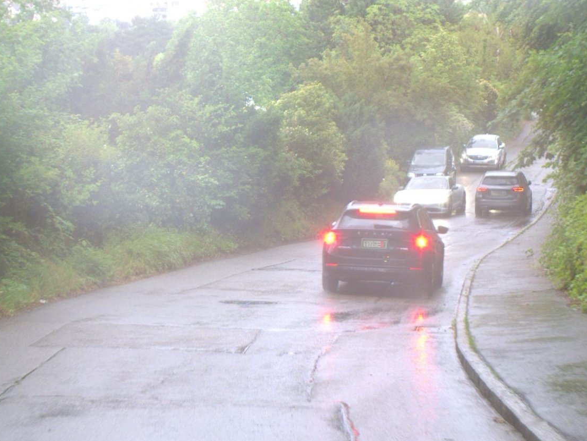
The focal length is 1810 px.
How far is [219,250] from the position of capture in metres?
35.7

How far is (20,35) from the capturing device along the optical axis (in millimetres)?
27751

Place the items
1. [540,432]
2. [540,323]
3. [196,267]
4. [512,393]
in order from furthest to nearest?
[196,267], [540,323], [512,393], [540,432]

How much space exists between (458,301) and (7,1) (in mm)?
8233

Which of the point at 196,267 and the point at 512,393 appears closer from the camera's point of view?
the point at 512,393

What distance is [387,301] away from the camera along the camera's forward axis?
27.7 m

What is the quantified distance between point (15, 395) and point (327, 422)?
312cm

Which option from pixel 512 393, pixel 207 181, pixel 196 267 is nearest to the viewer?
pixel 512 393

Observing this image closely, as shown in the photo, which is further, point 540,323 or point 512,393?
point 540,323

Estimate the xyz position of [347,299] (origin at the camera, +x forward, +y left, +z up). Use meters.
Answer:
(27.68, -0.82, -1.19)

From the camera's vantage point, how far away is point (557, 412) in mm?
12209

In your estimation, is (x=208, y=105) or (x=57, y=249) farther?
(x=208, y=105)

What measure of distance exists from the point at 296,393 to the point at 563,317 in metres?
7.35

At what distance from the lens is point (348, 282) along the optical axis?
28101 millimetres

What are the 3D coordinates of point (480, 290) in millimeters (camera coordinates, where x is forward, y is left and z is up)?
(29009, -2990, -1111)

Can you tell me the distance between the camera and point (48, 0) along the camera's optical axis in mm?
31737

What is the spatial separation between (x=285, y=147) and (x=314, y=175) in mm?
5179

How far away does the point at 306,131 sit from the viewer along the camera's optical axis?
48653mm

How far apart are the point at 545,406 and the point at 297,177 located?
99.0 ft

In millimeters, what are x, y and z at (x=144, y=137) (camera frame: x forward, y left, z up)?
(34862, 2874, 1600)

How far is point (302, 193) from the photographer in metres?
45.8

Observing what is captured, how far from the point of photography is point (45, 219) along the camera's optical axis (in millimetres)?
27318

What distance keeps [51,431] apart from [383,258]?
15.6 metres
